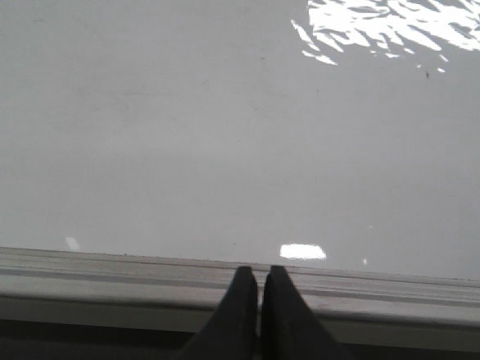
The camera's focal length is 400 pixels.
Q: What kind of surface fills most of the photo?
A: A plain, glossy white surface
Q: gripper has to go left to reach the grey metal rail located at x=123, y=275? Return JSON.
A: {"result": true}
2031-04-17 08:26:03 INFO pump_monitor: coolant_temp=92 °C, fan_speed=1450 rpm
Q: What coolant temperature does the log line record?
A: 92 °C
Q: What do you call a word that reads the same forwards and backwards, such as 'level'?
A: A palindrome
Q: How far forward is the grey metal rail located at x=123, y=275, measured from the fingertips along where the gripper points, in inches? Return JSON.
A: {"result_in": 2.0}
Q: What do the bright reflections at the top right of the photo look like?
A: Wavy, rippled white streaks
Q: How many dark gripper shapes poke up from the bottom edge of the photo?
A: Two, side by side
